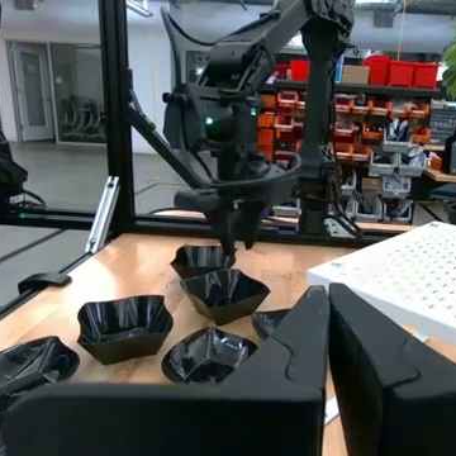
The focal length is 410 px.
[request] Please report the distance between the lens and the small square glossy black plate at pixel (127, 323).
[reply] around 0.442 m
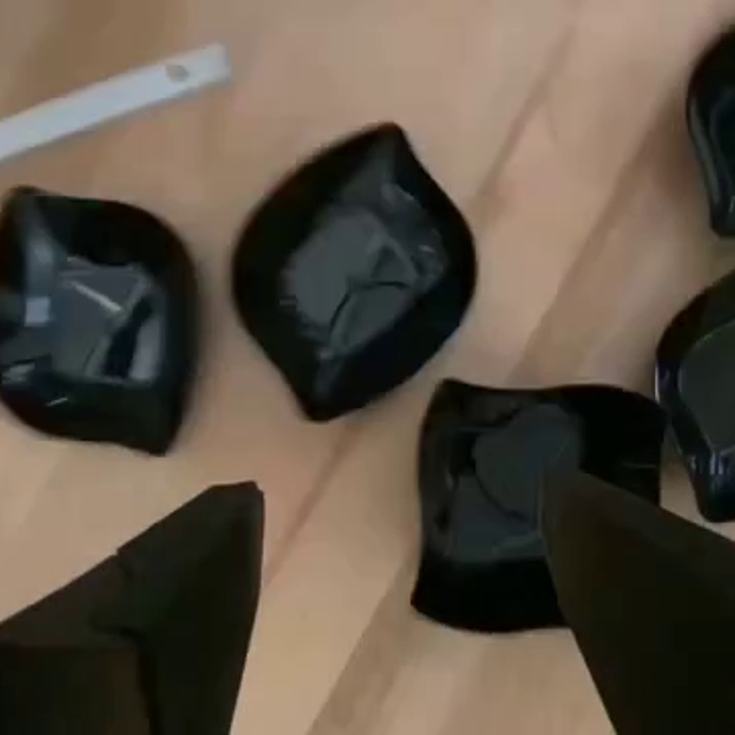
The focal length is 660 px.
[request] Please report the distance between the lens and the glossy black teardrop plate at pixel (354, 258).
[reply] around 0.244 m
